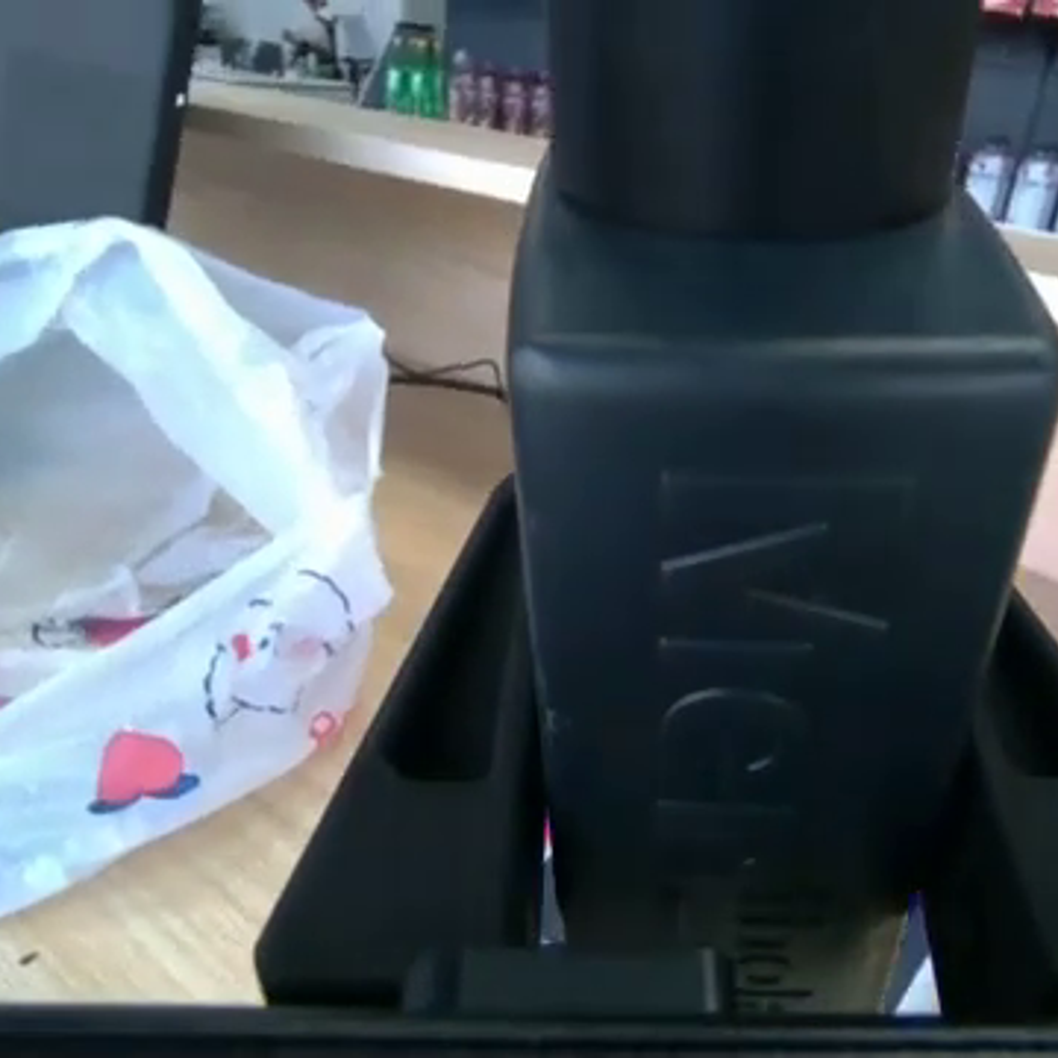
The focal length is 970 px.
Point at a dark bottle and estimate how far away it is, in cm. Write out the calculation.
Position in the image: (783, 336)
Edge pixels: (521, 505), (1030, 505)
Size in the image = 1030 - 521 = 509 px
Actual size ≈ 3.2 cm
Depth = focal length × actual size / size in the image = 970 × 3.2 / 509 = 6.1 cm
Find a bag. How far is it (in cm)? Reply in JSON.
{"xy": [116, 368], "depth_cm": 40.2}
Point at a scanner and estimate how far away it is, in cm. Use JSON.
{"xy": [739, 677], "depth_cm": 6.9}
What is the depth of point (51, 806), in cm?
27.5
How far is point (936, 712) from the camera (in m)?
0.072
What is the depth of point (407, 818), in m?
0.073
